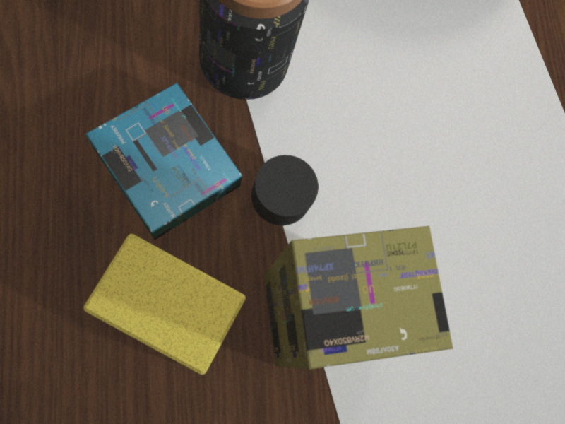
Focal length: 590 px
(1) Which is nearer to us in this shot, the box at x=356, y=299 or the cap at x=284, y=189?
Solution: It's the box.
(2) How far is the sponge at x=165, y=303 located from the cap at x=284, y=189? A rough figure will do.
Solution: The distance is about 113 mm.
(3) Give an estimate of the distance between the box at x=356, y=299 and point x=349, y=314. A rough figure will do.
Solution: Close to 9 mm.
